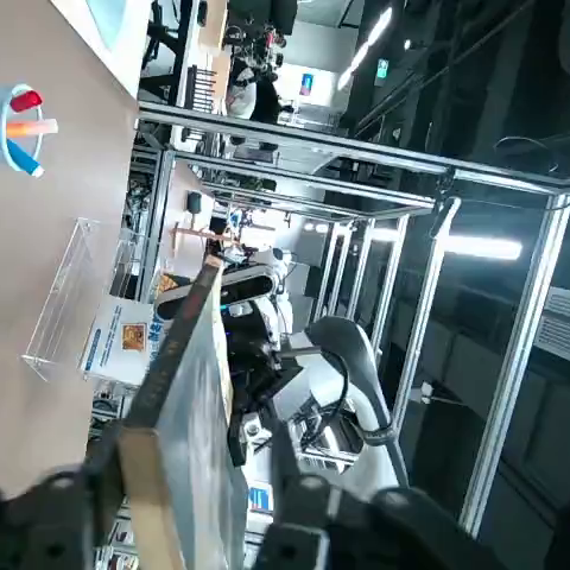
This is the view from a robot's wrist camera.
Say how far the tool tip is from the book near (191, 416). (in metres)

approx. 0.009 metres

